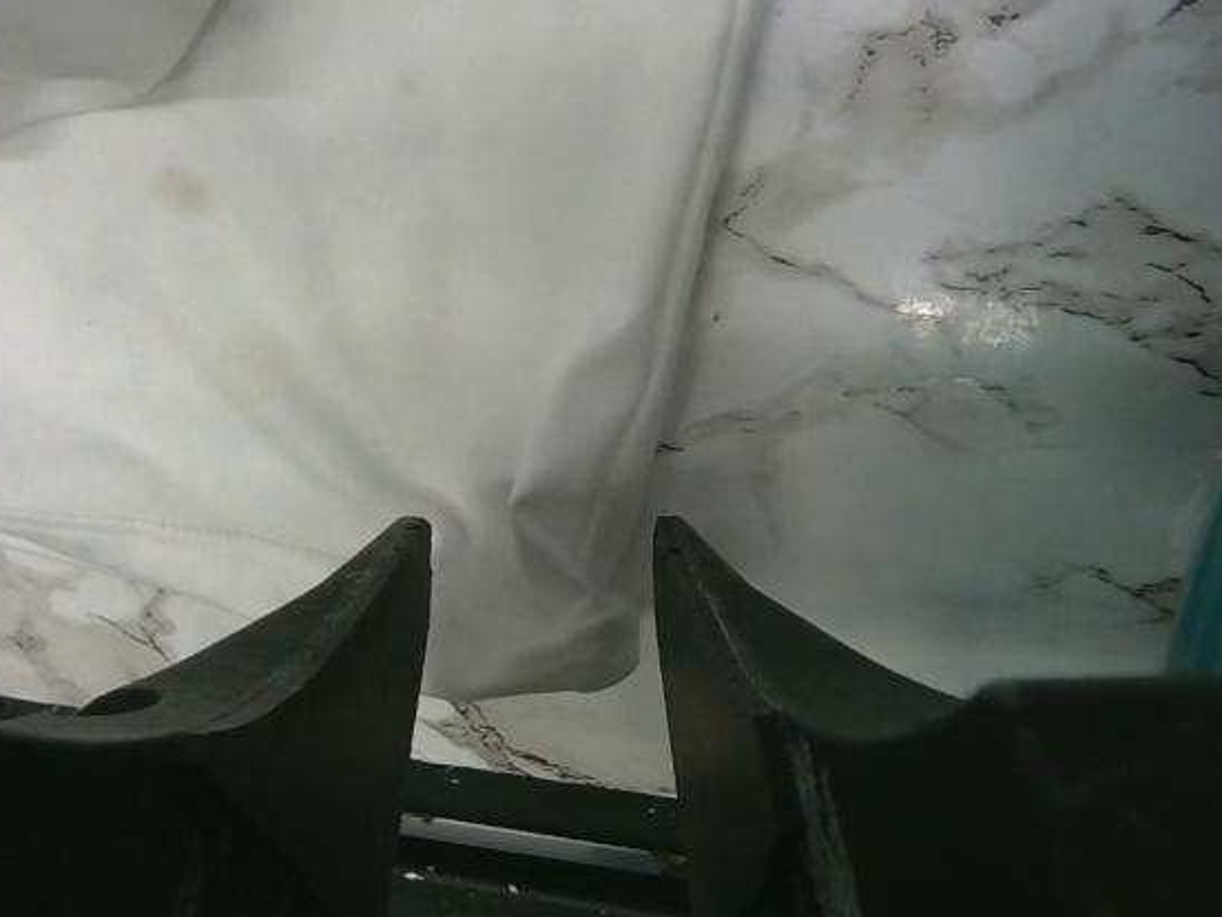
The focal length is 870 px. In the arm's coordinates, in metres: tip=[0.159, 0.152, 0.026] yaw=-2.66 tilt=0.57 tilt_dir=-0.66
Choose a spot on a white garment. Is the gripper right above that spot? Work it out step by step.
White garment: at (286, 304)
Where the gripper would land: (551, 522)
Gap right in the picture ≈ -0.052 m
Gap up in the picture ≈ 0.036 m
Picture right, in the arm's axes = (cos(yaw), sin(yaw)) = (cos(-2.66), sin(-2.66)) = (-0.886, -0.463)
Picture up, in the arm's axes = (-sin(yaw), cos(yaw)) = (0.463, -0.886)
Move = gap right · picture right + gap up · picture up = -0.052 · (-0.886, -0.463) + 0.036 · (0.463, -0.886) = (0.063, -0.008) m
Goal = tip + move = (0.159, 0.152) + (0.063, -0.008) = (0.222, 0.144) m
Distance to move = √(0.063² + (-0.008)²) = 0.064 m
Lined up (within 0.02 m)? 0.064 ≥ 0.02, so no
